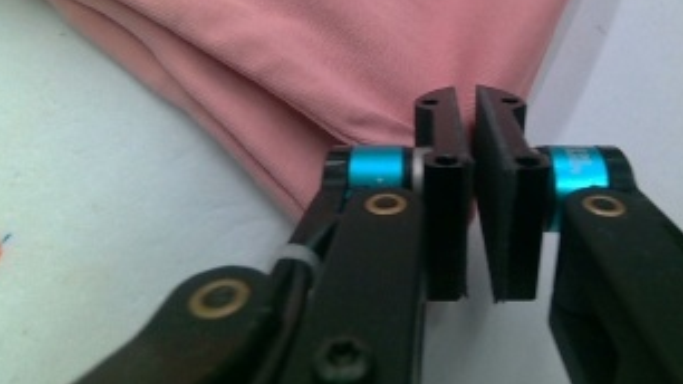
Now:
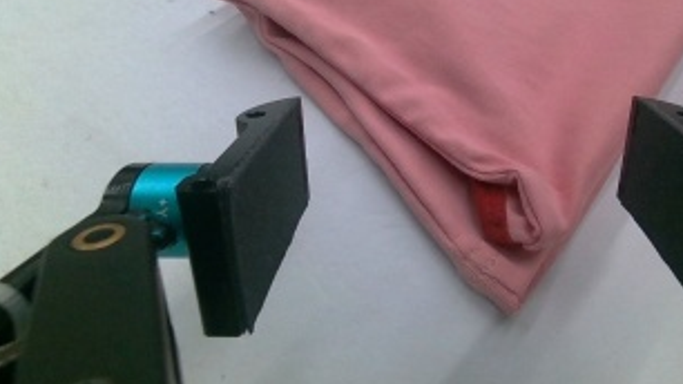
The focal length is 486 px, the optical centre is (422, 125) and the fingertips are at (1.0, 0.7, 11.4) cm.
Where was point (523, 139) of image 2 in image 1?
[414, 81]
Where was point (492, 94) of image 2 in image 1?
[367, 22]
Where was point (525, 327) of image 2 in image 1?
[438, 323]
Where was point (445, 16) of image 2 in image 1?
out of view
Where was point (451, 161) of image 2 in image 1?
[320, 124]
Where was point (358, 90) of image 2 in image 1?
[169, 35]
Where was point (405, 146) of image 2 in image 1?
[249, 107]
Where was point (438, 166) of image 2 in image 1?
[301, 130]
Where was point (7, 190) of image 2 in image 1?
out of view
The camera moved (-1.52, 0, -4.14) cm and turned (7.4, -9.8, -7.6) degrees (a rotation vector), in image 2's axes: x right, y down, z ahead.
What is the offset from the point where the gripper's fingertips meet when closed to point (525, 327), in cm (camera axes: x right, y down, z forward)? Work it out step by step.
Match in image 1: (438, 323)
Lens distortion: small
With the camera's turn undone = (438, 323) rotated by (-7.4, 9.8, 7.6) degrees = (493, 411)
Parallax in y = 411 - 327 = 84 px
Pixels from centre = 411 - 125 = 286 px
Depth = (focal length · move down - pixels from centre · move ahead) / parallax = (486 · 0 - 286 · (-4.14)) / 84 = (0 - (-1184.04)) / 84 = 1184.04 / 84 = 14.1 cm
Right of the camera = (x - centre x) · depth / focal length = (525 - 422) · 14.1 / 486 = 3.0 cm
Down from the camera = (y - centre y) · depth / focal length = (327 - 125) · 14.1 / 486 = 5.9 cm
Offset = (right, down, depth) - fingertips = (3.0, 5.9, 14.1) - (1.0, 0.7, 11.4) = (2.0, 5.2, 2.7) cm
Between the fingers? no
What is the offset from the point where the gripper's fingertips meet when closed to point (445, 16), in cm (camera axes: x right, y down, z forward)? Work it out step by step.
Match in image 1: out of view, so can't triangulate
Depth ≈ 18.4 cm
Right of the camera = (x - centre x) · depth / focal length = (445 - 422) · 18.4 / 486 = 0.9 cm
Down from the camera = (y - centre y) · depth / focal length = (16 - 125) · 18.4 / 486 = -4.1 cm
Offset = (right, down, depth) - fingertips = (0.9, -4.1, 18.4) - (1.0, 0.7, 11.4) = (-0.1, -4.8, 7.0) cm
Between the fingers? no
